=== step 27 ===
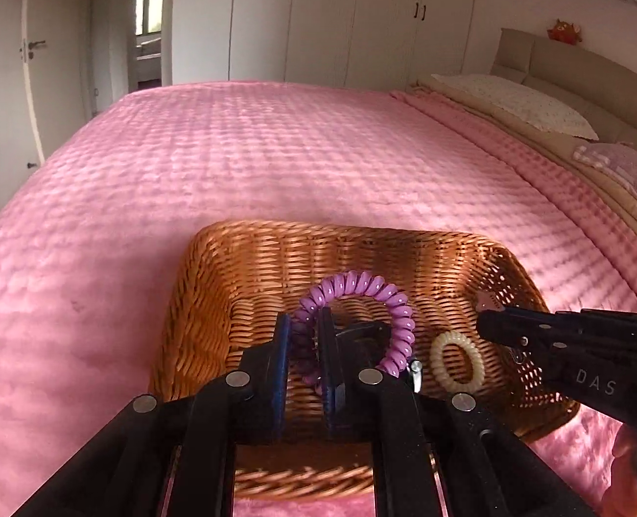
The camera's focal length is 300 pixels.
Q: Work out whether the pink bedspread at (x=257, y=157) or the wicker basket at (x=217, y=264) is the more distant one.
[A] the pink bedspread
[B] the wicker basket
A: A
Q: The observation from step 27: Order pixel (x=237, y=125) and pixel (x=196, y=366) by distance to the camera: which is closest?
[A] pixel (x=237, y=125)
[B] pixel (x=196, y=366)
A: B
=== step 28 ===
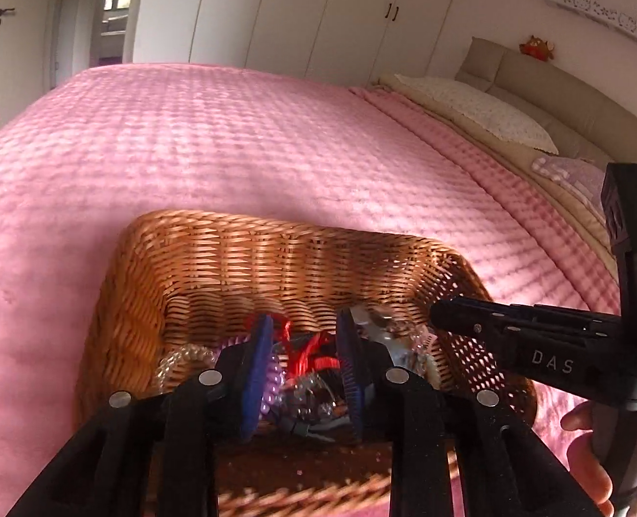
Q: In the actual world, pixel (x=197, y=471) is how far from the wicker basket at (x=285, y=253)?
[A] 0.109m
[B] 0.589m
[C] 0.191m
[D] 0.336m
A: C
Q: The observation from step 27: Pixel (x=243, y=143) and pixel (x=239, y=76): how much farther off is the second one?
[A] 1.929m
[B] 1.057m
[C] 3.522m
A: B
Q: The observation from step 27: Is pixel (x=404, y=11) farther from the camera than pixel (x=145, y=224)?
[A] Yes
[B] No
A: A
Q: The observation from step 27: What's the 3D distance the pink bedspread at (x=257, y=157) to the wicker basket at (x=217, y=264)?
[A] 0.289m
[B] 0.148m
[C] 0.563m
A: A
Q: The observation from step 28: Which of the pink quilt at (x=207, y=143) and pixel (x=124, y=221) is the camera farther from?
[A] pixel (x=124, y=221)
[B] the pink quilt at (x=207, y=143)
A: B
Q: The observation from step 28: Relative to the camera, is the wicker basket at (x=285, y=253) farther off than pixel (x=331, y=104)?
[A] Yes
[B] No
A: B
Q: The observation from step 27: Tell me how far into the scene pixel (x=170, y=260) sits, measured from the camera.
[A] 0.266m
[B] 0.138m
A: A
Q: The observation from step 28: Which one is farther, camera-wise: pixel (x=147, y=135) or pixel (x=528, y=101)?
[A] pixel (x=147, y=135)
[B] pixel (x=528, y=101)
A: B
